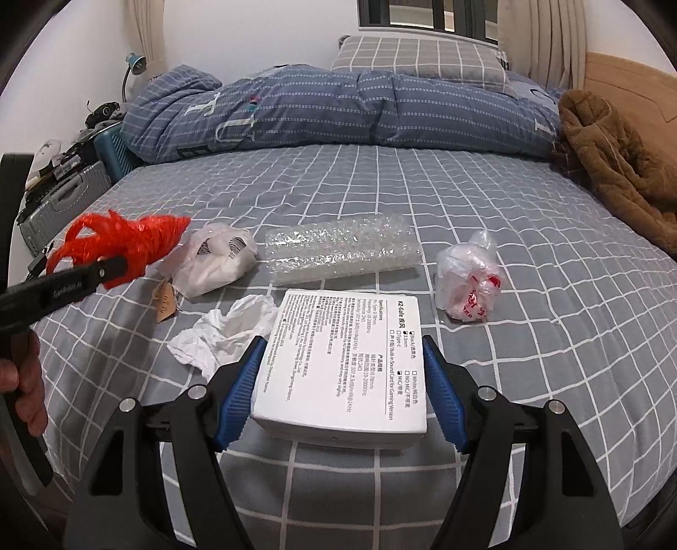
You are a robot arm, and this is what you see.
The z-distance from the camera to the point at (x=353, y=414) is 8.6cm.
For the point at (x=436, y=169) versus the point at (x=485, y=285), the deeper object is the point at (x=436, y=169).
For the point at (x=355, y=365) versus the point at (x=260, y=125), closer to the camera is the point at (x=355, y=365).
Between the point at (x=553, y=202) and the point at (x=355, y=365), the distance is 55.2cm.
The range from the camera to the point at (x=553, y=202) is 39.6cm.
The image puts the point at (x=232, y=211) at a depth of 38.2cm.
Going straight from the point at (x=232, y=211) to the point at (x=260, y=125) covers 42.1cm.
